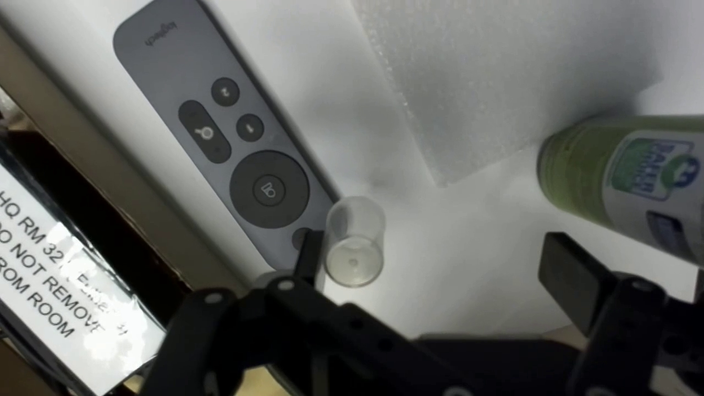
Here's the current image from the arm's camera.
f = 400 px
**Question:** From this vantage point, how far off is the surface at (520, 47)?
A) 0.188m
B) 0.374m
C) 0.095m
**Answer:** A

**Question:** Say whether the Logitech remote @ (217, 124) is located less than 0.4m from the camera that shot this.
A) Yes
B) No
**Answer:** A

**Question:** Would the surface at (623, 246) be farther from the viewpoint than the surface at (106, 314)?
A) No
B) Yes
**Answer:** B

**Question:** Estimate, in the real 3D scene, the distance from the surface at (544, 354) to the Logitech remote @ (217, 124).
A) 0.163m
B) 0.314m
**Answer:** A

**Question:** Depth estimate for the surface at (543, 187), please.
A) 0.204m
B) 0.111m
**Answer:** A

